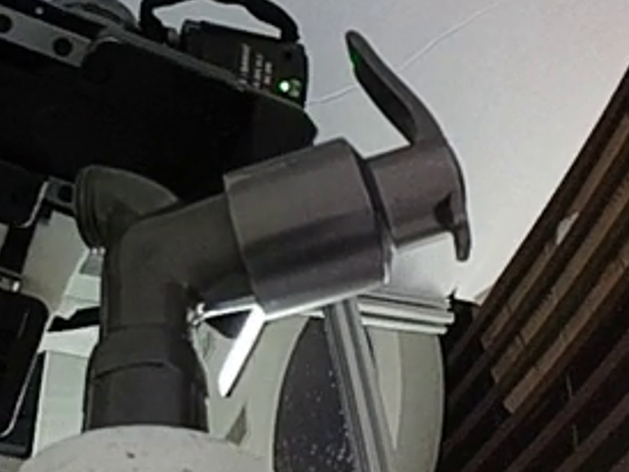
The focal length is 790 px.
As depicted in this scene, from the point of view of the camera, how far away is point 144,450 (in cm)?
9.1

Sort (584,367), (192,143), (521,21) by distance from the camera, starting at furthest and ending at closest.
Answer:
(584,367)
(521,21)
(192,143)

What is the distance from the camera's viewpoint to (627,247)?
7.262 feet

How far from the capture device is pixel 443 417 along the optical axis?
296.5cm

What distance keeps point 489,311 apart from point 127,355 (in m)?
2.831

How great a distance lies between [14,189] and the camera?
225 mm

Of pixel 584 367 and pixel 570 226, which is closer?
pixel 584 367

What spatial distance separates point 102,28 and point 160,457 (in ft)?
0.539

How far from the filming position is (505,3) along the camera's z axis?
0.718 m

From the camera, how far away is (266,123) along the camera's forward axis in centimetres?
21.8

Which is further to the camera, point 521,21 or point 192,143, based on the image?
point 521,21

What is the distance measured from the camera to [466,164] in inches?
33.11

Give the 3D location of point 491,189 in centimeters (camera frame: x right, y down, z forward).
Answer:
(20.0, -4.8, 87.2)

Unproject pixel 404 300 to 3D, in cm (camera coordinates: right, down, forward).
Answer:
(11.1, 8.0, 96.7)

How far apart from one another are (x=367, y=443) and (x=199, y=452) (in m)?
0.675

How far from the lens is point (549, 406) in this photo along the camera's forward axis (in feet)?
7.984

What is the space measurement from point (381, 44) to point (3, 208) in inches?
21.87

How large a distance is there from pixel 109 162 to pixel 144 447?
0.159 m

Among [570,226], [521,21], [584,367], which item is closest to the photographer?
[521,21]

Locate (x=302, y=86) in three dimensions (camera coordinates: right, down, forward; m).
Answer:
(-0.004, -0.059, 0.309)

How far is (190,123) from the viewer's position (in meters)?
0.232

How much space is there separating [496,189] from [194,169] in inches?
26.64
